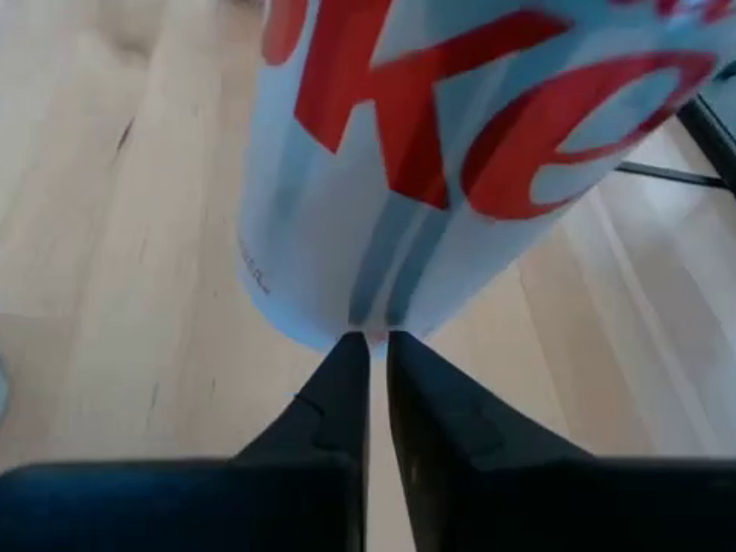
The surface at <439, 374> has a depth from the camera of 0.085 meters.
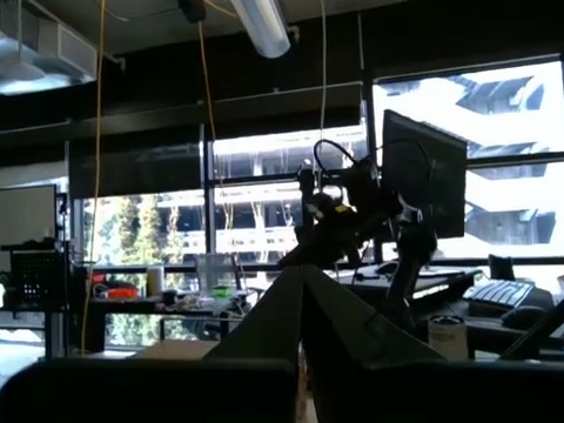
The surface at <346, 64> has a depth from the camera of 3.123 meters.
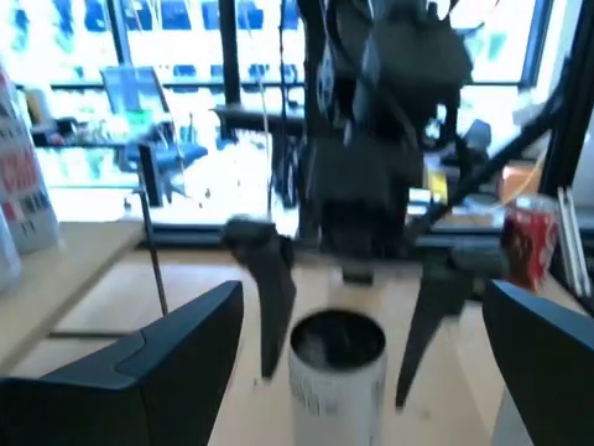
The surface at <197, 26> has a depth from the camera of 3.246 meters.
